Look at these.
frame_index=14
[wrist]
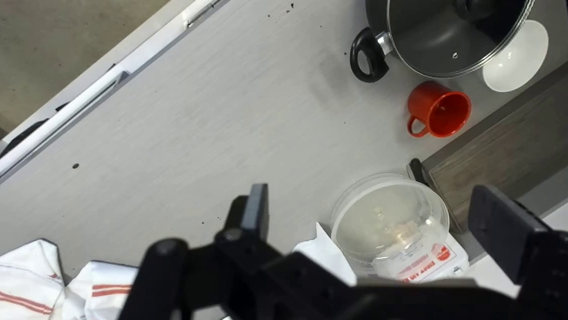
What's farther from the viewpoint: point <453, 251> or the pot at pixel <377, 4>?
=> point <453, 251>
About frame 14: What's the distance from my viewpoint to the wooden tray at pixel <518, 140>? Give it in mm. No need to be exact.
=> 816
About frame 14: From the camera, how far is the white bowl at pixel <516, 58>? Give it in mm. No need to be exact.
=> 703
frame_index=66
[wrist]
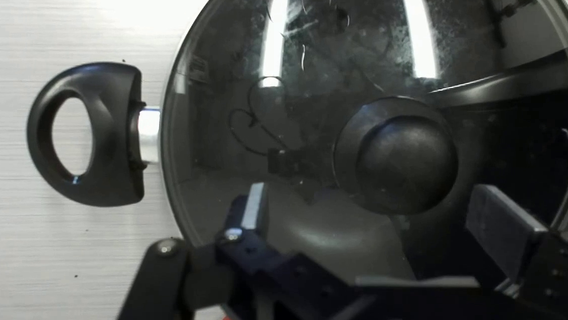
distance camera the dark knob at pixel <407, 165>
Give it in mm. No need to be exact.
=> 171
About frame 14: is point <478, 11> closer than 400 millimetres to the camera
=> nope
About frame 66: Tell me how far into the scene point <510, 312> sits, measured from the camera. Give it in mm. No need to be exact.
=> 78
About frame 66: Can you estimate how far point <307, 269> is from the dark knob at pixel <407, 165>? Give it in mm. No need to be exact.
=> 98
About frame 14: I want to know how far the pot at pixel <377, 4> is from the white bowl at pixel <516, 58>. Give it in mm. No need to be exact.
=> 357
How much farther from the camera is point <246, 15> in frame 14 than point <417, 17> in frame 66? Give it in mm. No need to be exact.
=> 398
